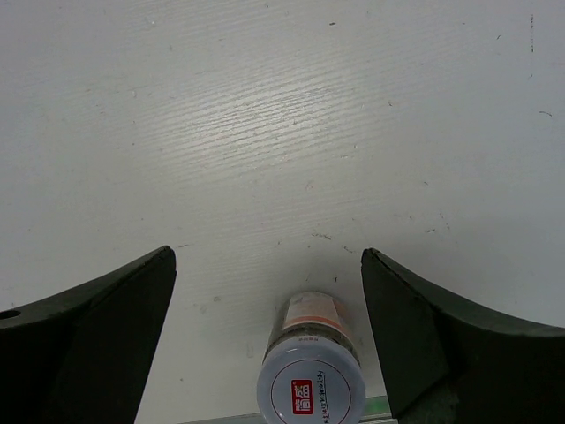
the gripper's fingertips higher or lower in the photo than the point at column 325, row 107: lower
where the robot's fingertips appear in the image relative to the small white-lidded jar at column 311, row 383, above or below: above
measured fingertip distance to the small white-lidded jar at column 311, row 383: 9 cm
